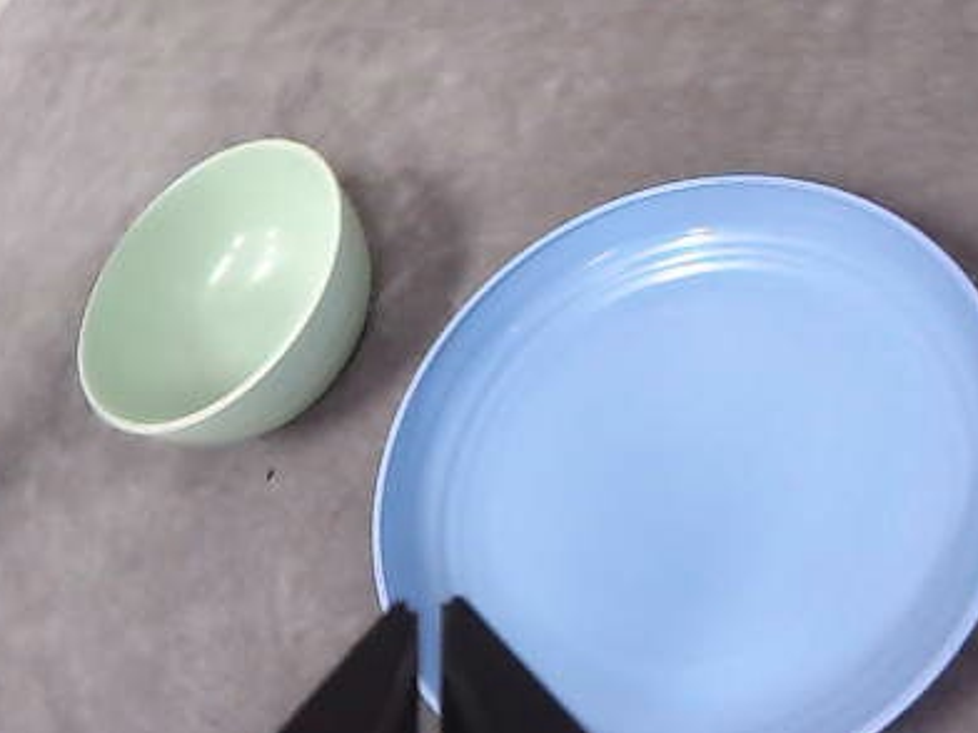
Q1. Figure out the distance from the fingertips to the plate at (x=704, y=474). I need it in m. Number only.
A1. 0.24

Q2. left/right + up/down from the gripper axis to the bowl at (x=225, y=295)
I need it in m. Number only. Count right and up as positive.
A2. (-0.09, -0.09)

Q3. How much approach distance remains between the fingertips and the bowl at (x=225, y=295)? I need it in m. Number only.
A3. 0.40

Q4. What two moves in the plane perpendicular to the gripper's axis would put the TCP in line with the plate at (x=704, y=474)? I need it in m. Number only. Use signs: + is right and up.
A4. (0.09, -0.08)

